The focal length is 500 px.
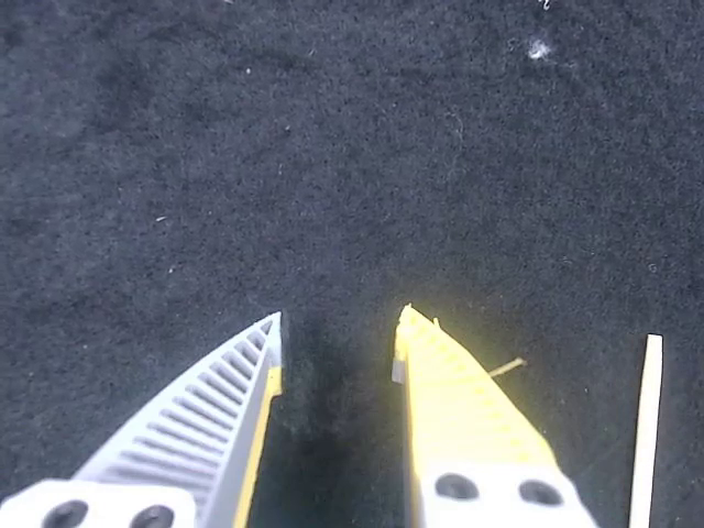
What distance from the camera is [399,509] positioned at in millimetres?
157

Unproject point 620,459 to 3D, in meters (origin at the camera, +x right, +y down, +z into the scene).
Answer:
(0.096, 0.069, 0.177)

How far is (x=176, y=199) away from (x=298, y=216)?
0.035 meters

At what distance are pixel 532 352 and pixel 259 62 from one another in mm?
129

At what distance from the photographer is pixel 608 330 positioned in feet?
0.581

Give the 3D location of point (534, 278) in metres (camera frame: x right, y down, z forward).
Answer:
(0.063, 0.005, 0.170)

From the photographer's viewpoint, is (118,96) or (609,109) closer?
(118,96)

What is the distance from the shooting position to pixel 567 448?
17.2 cm

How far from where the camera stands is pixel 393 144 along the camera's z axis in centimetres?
15.8

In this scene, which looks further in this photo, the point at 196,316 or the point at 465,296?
the point at 465,296

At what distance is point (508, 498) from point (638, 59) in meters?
0.174

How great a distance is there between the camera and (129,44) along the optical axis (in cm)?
13.9

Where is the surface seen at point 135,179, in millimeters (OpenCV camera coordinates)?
(-60, -24, 139)

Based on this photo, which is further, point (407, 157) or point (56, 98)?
point (407, 157)

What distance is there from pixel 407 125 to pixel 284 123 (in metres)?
0.039

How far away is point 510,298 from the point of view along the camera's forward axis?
168 mm

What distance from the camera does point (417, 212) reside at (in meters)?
0.160

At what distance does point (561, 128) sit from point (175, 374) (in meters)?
0.149

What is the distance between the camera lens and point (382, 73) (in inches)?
6.20

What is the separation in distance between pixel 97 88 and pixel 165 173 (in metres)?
0.028

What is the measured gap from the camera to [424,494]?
0.075m
